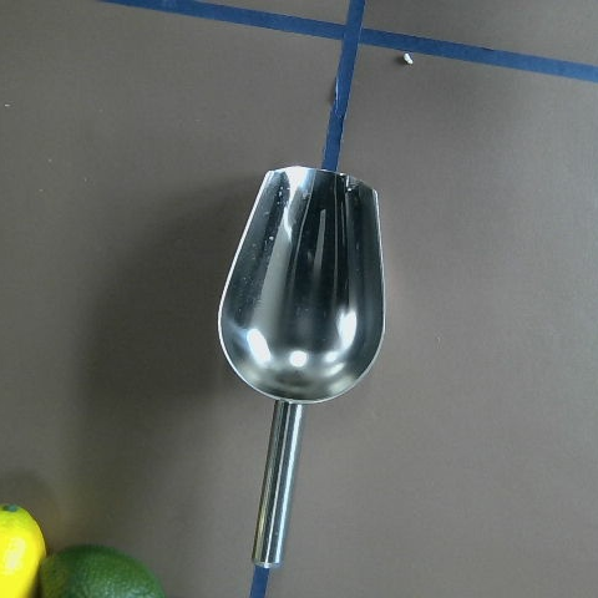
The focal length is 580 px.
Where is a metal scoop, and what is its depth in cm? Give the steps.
Position in the image: (302, 304)
Endpoints: (222, 347), (355, 385)
Apparent size = √((355 - 222)² + (385 - 347)²) = 138 px
True size ≈ 8.1 cm
Distance = focal length · true size / apparent size = 580 · 8.1 / 138 = 34.0 cm
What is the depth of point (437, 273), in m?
0.382
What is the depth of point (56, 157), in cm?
38.0
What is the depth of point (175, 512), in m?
0.386
